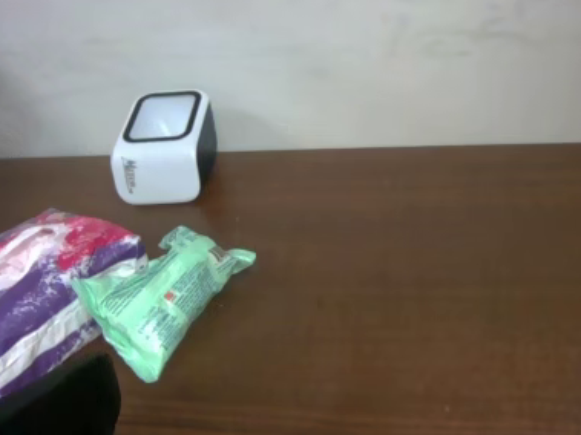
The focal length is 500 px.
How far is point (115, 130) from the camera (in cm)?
65.3
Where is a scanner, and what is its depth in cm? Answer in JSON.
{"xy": [163, 147], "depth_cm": 50.9}
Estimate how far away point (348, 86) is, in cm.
60.5
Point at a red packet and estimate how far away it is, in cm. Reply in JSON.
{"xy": [6, 291], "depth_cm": 31.6}
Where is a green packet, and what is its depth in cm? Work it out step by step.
Location: (160, 299)
Edge pixels: (107, 341), (195, 233)
Span in the image = √((195 − 107)² + (341 − 233)²) = 139 px
True span ≈ 9.6 cm
Depth = focal length × true span ÷ span in the image = 500 × 9.6 ÷ 139 = 34.5 cm
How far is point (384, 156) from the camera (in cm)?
61.2
